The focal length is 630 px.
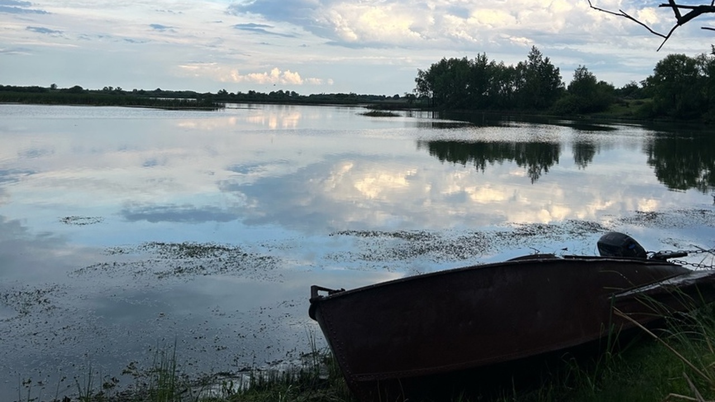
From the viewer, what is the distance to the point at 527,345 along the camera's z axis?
498cm

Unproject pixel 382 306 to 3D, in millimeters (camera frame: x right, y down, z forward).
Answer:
(192, 797, 4777)

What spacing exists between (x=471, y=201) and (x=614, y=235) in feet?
26.2

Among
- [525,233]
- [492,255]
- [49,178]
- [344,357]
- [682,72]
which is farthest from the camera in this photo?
[682,72]

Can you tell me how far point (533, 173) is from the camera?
21.3 meters

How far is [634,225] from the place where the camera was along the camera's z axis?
1295 cm

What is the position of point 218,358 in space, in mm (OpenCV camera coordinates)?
(-1354, 1528, 6133)

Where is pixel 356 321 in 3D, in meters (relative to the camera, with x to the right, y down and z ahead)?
(-0.01, 0.92, 4.79)

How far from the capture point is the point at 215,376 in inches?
225

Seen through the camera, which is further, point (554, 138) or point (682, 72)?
point (682, 72)

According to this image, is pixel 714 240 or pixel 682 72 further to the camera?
pixel 682 72

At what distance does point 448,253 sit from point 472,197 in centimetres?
598

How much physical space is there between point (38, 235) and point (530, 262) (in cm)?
863

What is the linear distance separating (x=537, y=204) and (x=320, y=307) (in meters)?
11.4

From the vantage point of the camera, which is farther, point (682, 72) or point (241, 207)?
point (682, 72)

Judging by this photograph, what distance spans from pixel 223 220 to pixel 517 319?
8204 mm

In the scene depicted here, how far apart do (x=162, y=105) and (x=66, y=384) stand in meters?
69.7

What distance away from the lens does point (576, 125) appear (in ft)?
203

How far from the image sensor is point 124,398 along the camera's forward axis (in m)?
5.09

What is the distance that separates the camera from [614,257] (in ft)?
19.4

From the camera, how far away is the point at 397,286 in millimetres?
4797

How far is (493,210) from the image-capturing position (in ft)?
46.7

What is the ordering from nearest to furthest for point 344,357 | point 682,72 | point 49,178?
1. point 344,357
2. point 49,178
3. point 682,72
